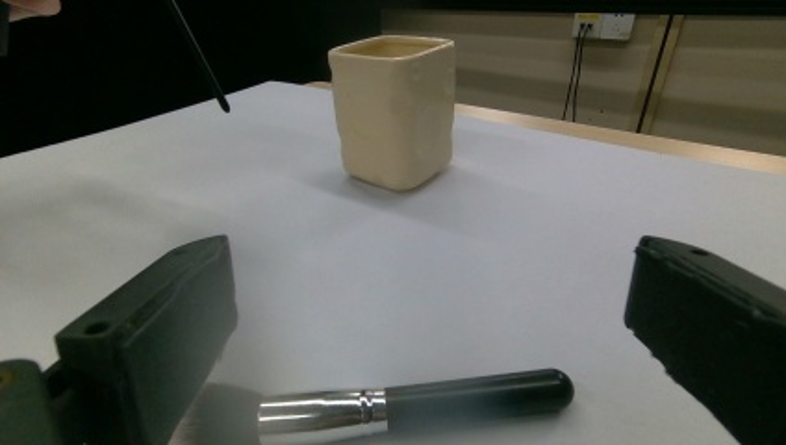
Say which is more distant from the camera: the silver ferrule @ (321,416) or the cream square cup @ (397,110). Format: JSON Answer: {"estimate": "cream square cup"}
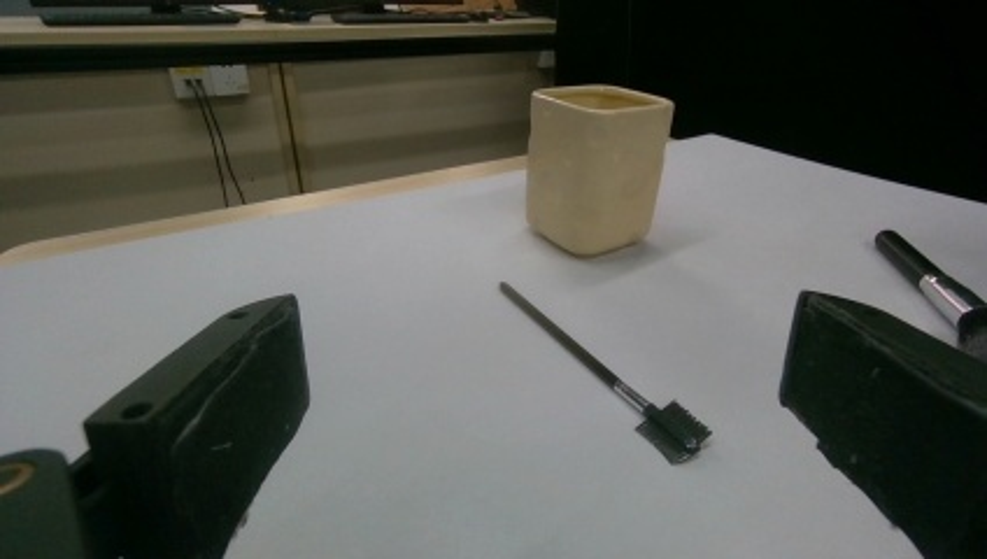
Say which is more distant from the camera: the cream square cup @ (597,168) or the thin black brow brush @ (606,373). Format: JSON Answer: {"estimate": "cream square cup"}
